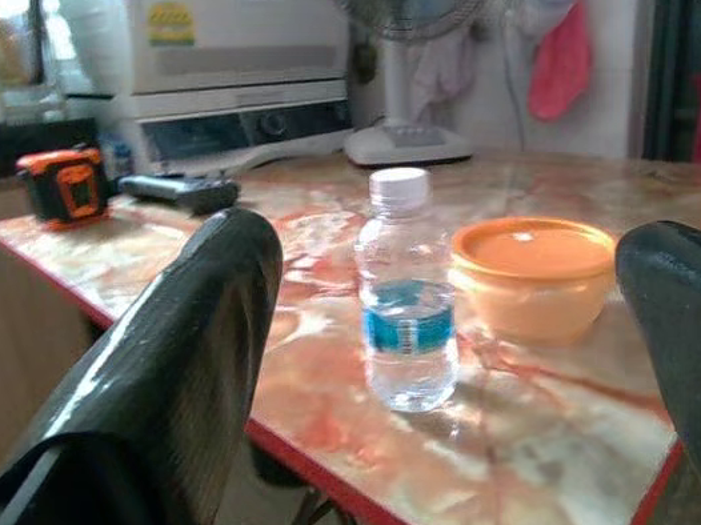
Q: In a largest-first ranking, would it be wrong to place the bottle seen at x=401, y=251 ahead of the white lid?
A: no
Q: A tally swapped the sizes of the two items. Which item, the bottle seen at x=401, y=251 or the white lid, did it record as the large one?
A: the white lid
